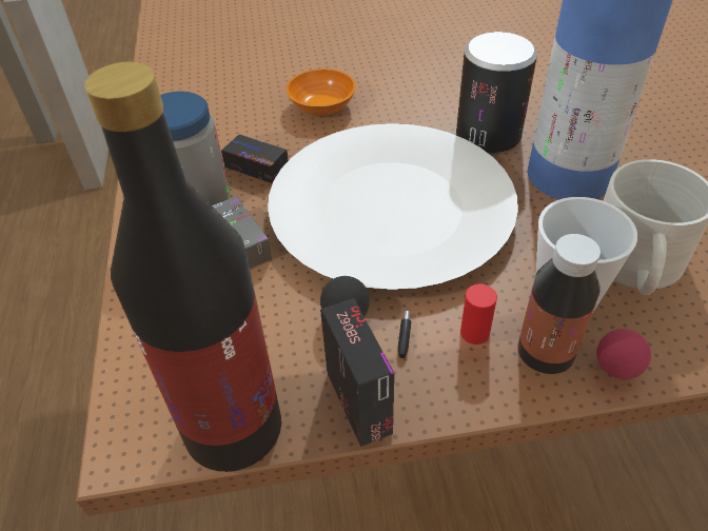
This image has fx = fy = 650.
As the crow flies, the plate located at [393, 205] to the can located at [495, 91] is 0.157m.
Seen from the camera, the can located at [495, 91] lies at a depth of 0.667m.
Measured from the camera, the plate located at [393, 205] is 0.669m away.
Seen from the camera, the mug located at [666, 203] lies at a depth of 0.612m.
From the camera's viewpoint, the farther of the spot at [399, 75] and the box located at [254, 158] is the spot at [399, 75].
